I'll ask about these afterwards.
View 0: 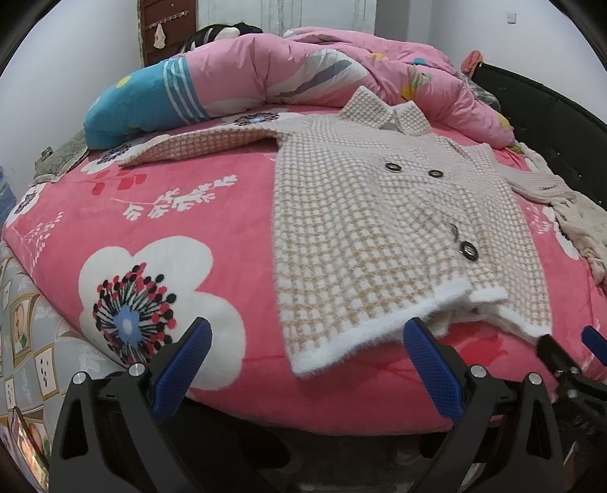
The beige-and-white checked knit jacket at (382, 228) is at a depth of 9.0 in.
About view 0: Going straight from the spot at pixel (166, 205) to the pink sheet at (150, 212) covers 1.0 in.
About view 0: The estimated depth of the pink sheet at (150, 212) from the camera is 11.4 in.
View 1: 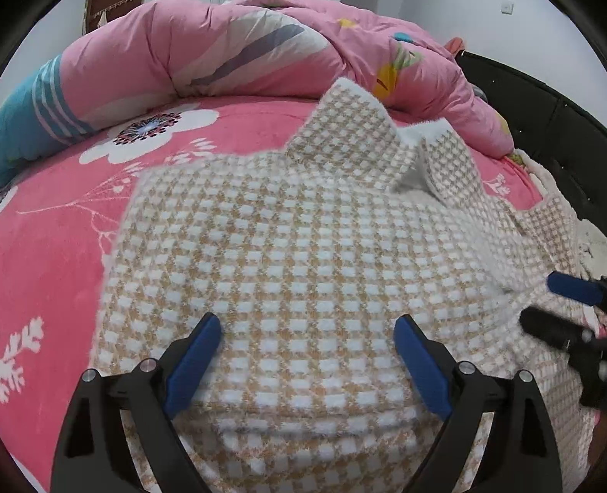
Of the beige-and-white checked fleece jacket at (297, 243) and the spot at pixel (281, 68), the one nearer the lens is the beige-and-white checked fleece jacket at (297, 243).
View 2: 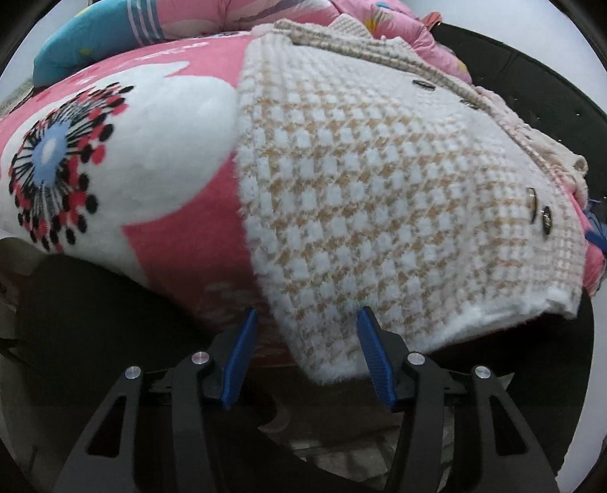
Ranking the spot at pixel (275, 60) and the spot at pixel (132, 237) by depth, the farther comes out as the spot at pixel (275, 60).
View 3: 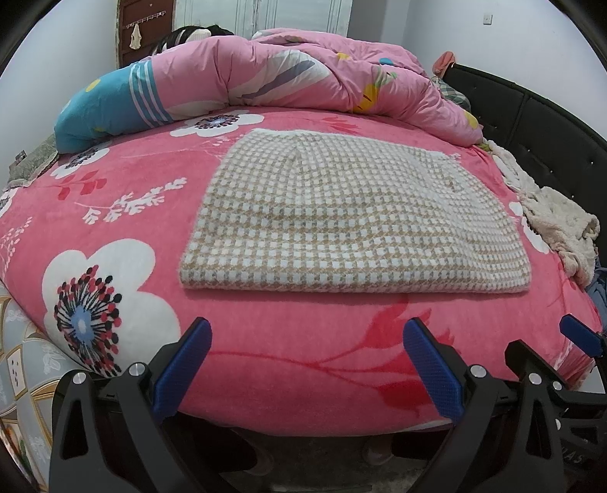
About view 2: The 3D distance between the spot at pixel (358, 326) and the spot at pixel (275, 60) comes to 6.9 in.
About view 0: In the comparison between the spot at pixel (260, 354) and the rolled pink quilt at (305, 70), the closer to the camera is the spot at pixel (260, 354).
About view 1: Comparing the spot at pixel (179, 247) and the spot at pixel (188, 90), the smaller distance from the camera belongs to the spot at pixel (179, 247).
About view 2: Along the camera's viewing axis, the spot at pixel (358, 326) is 4.5 in out.
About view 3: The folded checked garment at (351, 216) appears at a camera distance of 9.7 in.
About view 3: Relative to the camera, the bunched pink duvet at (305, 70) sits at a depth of 22.7 in.
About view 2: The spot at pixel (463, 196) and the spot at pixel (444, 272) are 1.9 in apart.
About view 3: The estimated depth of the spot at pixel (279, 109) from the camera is 25.6 in.
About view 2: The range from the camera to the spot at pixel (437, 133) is 4.6 in.
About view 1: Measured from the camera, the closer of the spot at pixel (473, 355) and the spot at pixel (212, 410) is the spot at pixel (212, 410).
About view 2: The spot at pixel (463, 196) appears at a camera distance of 4.6 in.
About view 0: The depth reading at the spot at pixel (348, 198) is 10.6 in.
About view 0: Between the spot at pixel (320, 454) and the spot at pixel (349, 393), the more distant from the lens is the spot at pixel (320, 454).
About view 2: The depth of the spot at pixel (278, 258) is 4.2 in.
